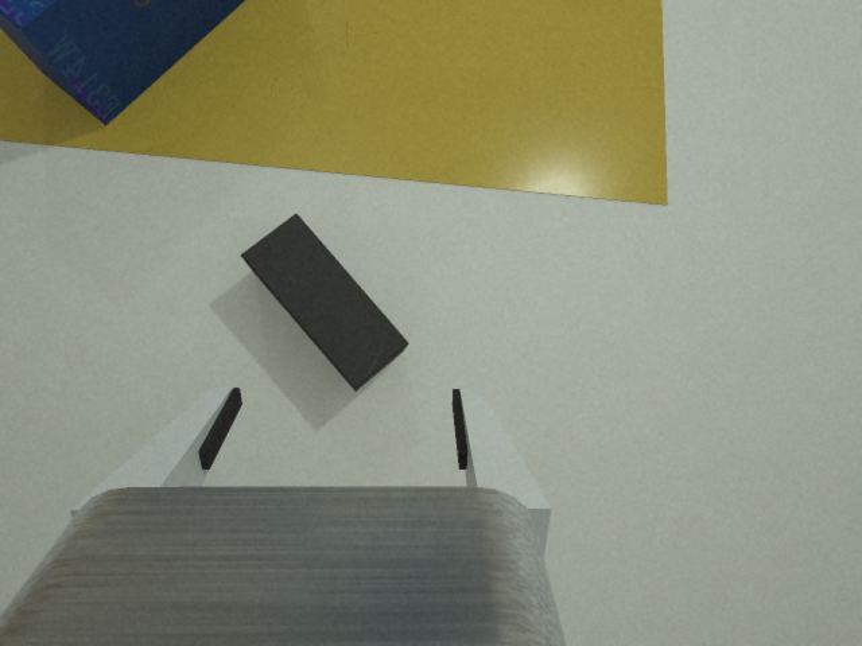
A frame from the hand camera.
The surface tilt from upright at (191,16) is 0°.
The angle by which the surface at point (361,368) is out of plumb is 90°.
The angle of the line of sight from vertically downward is 12°.
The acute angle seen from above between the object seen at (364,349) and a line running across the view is 49°.
